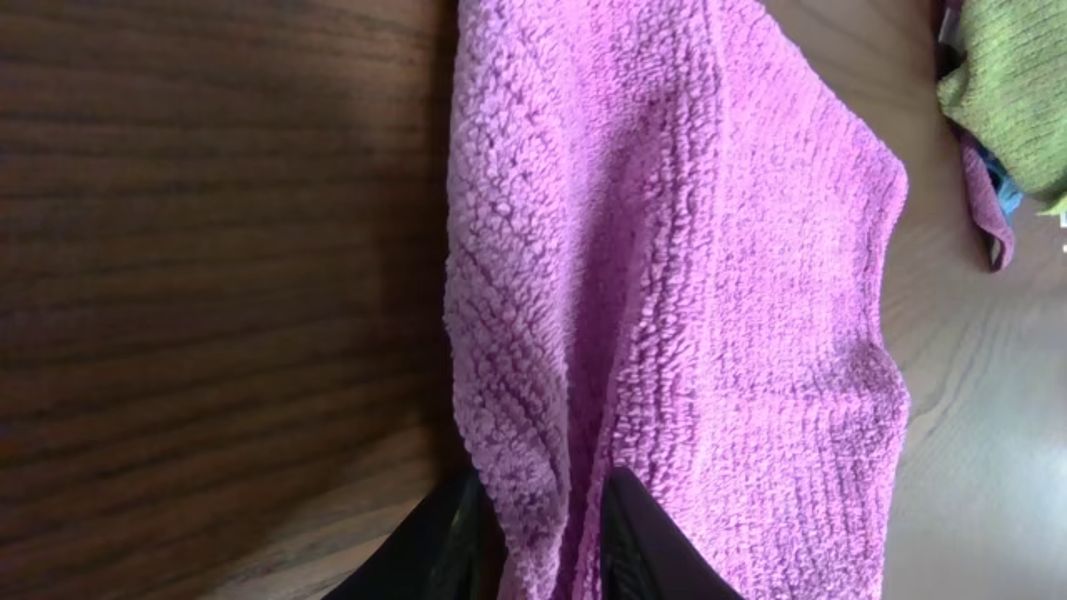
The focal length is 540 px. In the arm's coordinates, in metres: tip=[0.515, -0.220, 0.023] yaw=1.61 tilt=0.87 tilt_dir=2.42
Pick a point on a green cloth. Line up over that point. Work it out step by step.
Green cloth: at (1002, 94)
Spot straight below the gripper: (512, 485)
Gap right in the picture ≈ 0.366 m
Gap up in the picture ≈ 0.198 m
Picture right, in the arm's axes = (cos(yaw), sin(yaw)) = (cos(1.61), sin(1.61)) = (-0.039, 0.999)
Picture up, in the arm's axes = (-sin(yaw), cos(yaw)) = (-0.999, -0.039)
Move = gap right × picture right + gap up × picture up = 0.366 × (-0.039, 0.999) + 0.198 × (-0.999, -0.039) = (-0.212, 0.358) m
Goal = tip + move = (0.515, -0.220) + (-0.212, 0.358) = (0.303, 0.138) m
Distance to move = √((-0.212)² + 0.358²) = 0.416 m
Lined up already (within 0.02 m)? 0.416 ≥ 0.02, so no
